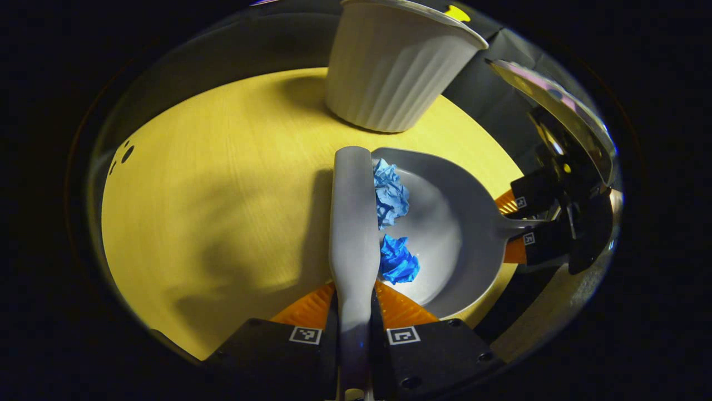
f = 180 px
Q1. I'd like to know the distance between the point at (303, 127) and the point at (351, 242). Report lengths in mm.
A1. 201mm

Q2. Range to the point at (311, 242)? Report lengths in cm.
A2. 16.6cm

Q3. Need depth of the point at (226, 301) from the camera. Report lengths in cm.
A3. 11.8cm

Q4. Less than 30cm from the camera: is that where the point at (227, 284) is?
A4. yep

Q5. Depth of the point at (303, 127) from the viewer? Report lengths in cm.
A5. 22.6cm

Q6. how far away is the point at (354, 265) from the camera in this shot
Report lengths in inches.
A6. 4.3in

